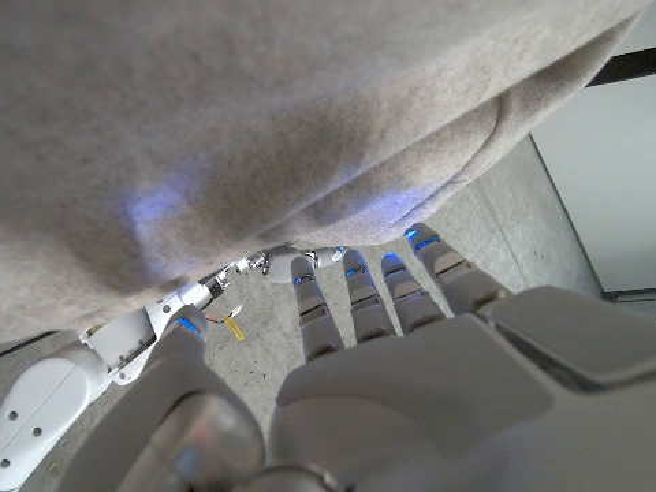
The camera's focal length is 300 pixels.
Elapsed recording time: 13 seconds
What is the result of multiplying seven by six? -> It is forty-two.
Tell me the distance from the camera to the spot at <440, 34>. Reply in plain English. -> It's roughly 9.7 cm from the lens.
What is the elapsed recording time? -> The elapsed recording time is 13 seconds.
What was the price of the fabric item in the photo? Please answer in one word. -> Unknown
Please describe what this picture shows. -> A pale robotic hand with blue lights on its fingertips is beneath a large piece of greyish-beige fabric, with another robotic limb and a grey floor visible beyond.
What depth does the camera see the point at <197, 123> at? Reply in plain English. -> I'd say 8.0 cm.
